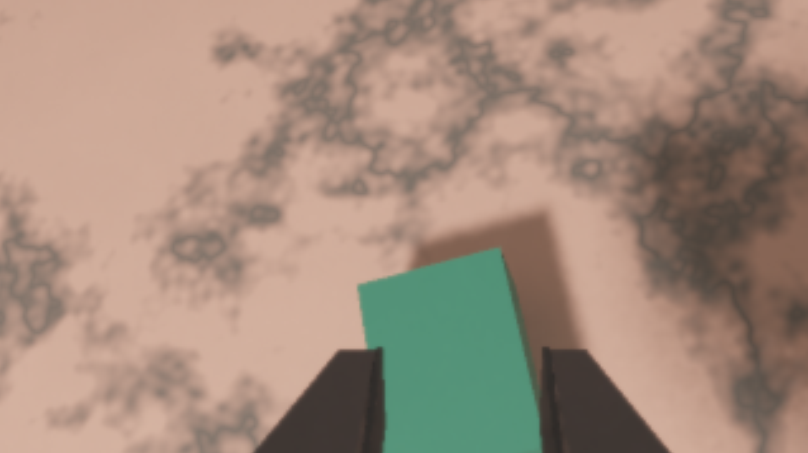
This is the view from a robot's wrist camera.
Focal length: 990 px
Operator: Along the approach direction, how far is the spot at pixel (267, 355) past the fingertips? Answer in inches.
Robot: Roughly 4.3 inches ahead of the tips.
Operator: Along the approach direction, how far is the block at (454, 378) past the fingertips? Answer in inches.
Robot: Roughly 2.8 inches ahead of the tips.
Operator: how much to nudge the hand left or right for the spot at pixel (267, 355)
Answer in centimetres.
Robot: 5.6 centimetres to the left, more or less.
